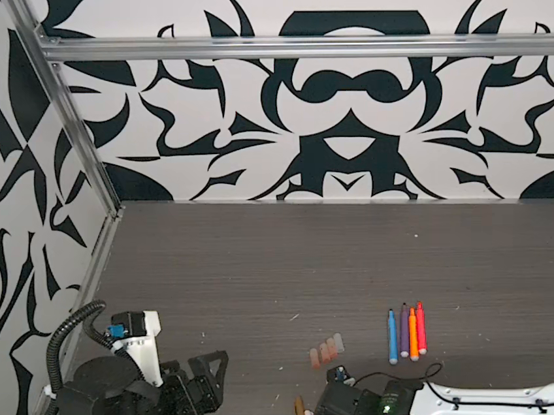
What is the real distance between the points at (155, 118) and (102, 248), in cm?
35.2
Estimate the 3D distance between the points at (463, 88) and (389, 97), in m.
0.156
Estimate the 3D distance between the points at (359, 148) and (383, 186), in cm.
12.9
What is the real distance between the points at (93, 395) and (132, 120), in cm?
80.9
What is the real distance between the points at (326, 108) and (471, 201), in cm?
44.9
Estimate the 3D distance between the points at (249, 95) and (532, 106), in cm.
61.4
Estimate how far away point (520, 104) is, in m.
1.072
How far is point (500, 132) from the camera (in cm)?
113.4
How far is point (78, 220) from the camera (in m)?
1.101
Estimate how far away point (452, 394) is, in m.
0.566
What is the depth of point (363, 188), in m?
1.249
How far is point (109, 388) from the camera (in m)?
0.459
